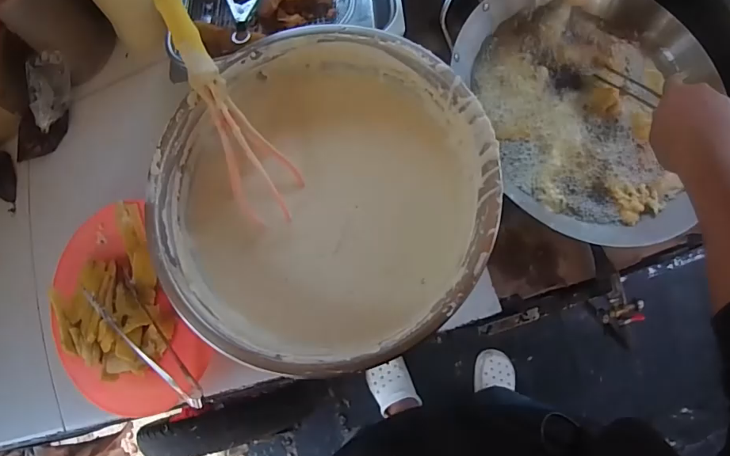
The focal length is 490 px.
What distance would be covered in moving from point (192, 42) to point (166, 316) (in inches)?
10.46

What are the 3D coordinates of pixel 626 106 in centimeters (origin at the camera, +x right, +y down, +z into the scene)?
(38.0, -19.3, 63.8)

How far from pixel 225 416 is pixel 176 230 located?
2.441 ft

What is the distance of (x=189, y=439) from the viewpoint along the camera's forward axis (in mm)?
923

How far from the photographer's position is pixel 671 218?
0.597 metres

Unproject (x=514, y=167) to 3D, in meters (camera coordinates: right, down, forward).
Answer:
(0.195, -0.083, 0.622)

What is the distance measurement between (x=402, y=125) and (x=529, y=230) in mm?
429

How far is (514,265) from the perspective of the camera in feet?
2.576

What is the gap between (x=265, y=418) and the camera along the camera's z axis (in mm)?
1106

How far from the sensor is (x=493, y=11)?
619 mm

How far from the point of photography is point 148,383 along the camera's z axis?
45.5 centimetres

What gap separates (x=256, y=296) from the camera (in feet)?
1.433

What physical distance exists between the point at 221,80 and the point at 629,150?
1.795ft

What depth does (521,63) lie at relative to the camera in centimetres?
64.3

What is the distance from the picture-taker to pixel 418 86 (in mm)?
427

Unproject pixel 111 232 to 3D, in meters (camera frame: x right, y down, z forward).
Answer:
(-0.278, -0.001, 0.478)
